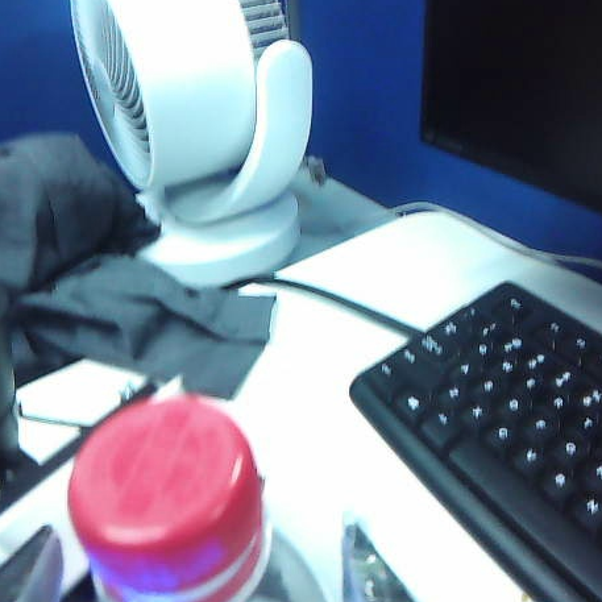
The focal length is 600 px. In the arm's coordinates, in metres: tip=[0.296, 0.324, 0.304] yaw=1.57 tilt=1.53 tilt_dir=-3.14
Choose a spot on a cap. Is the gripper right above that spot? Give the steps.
Cap: at (167, 497)
Where the gripper would land: (200, 531)
Offset right in the image: about -0.002 m
Offset up in the image: about -0.005 m (as if seen from straight overhead; perspective puts the point's pixel above the landing spot)
Image right, in the arm's axes = (cos(yaw), sin(yaw)) = (cos(1.57), sin(1.57)) = (0.001, 1.000)
Image up, in the arm's axes = (-sin(yaw), cos(yaw)) = (-1.000, 0.001)
Move = offset right * image right + offset up * image up = -0.002 * (0.001, 1.000) + (-0.005) * (-1.000, 0.001) = (0.005, -0.002) m
Target = tip + move = (0.296, 0.324) + (0.005, -0.002) = (0.301, 0.322) m
Distance to move = sqrt(0.005^2 + (-0.002)^2) = 0.005 m
Lined up (within 0.02 m)? 0.005 < 0.02, so yes
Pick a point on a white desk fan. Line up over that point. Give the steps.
White desk fan: at (195, 131)
Where the gripper would land: (200, 531)
Offset right in the image: about -0.057 m
Offset up in the image: about 0.425 m
Image right, in the arm's axes = (cos(yaw), sin(yaw)) = (cos(1.57), sin(1.57)) = (0.001, 1.000)
Image up, in the arm's axes = (-sin(yaw), cos(yaw)) = (-1.000, 0.001)
Move = offset right * image right + offset up * image up = -0.057 * (0.001, 1.000) + 0.425 * (-1.000, 0.001) = (-0.425, -0.057) m
Target = tip + move = (0.296, 0.324) + (-0.425, -0.057) = (-0.129, 0.267) m
Distance to move = sqrt((-0.425)^2 + (-0.057)^2) = 0.429 m
Lined up already (within 0.02 m)? 0.429 >= 0.02, so no
